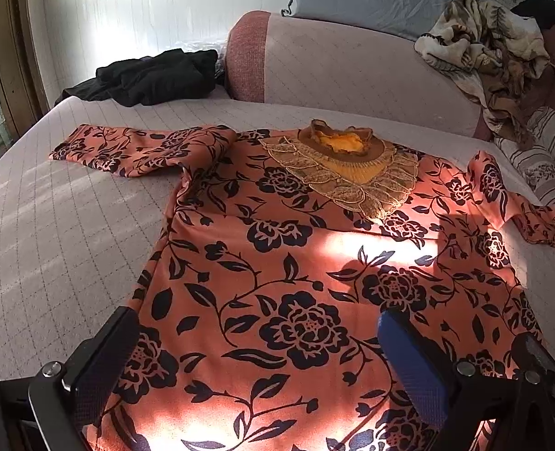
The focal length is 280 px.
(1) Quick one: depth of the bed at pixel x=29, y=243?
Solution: That's 0.260 m.
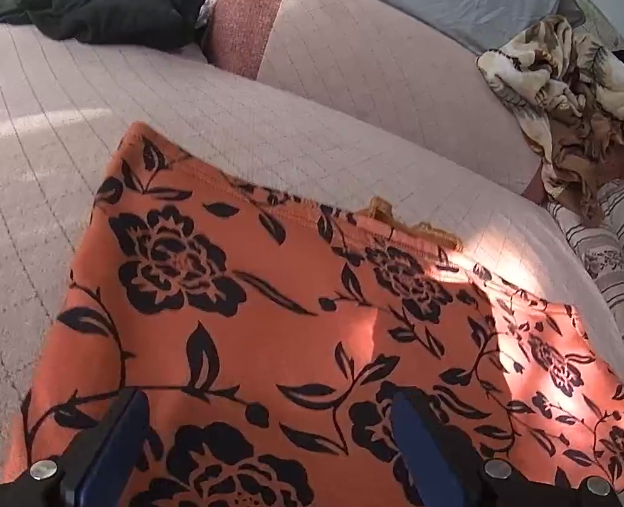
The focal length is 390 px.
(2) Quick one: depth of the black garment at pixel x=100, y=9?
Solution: That's 0.400 m.
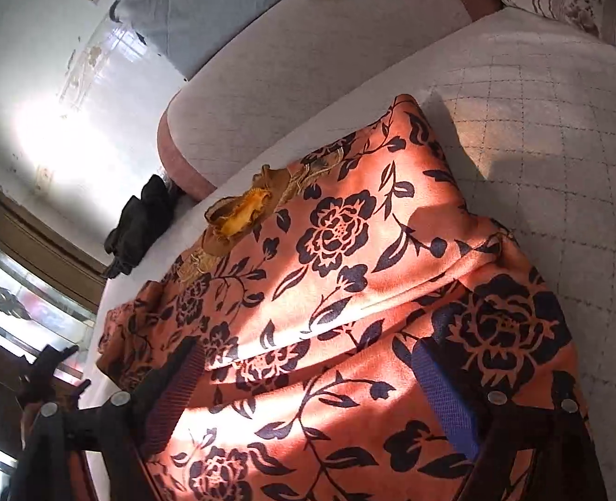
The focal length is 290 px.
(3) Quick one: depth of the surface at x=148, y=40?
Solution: That's 0.475 m.
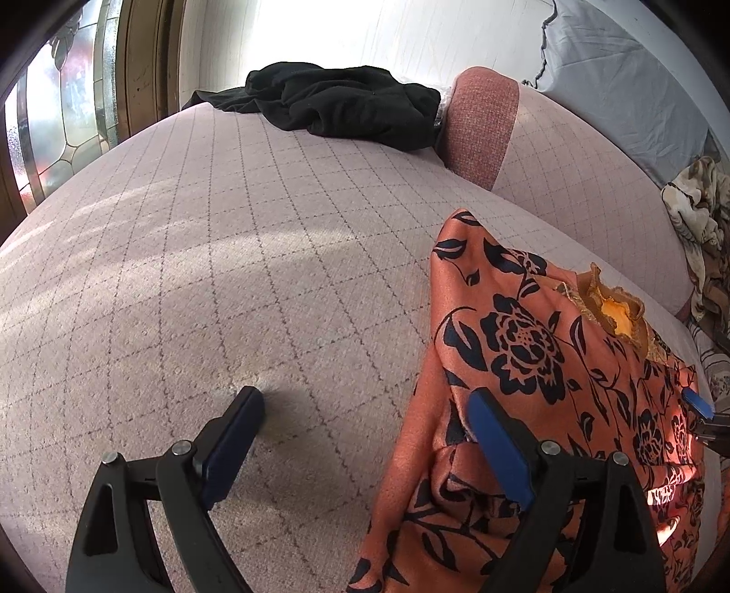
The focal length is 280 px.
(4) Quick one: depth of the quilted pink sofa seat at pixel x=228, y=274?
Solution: That's 0.153 m.
